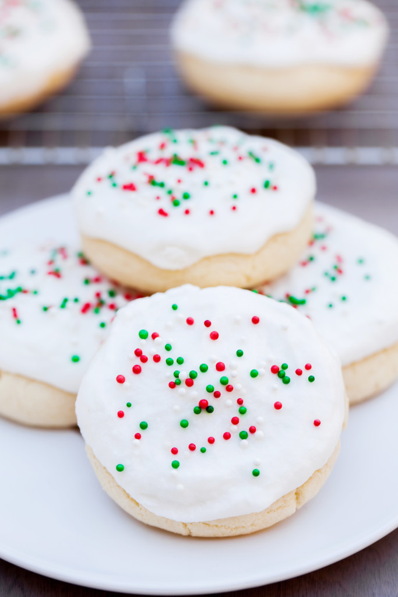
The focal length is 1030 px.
Measured side to side, is the round cookie near x=212, y=411 larger than 35 mm?
Yes
